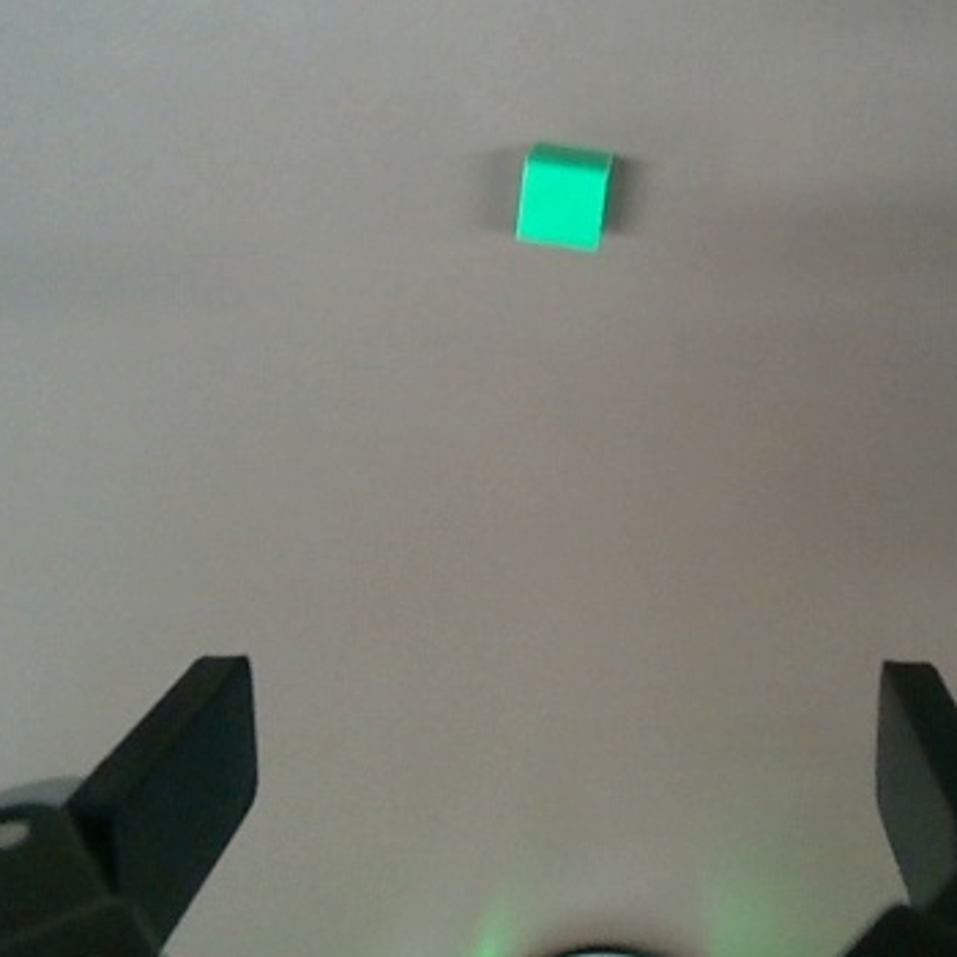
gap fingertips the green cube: 298 mm.
